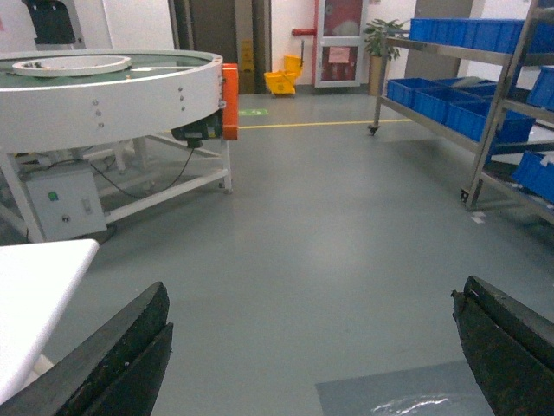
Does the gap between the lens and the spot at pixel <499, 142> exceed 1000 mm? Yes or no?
Yes.
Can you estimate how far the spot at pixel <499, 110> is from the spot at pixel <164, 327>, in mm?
2239 mm.
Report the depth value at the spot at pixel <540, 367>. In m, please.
0.07 m.
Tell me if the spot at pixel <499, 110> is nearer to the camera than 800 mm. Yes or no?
No.
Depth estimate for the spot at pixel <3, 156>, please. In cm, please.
135 cm.
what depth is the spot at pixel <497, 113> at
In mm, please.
1898 mm.
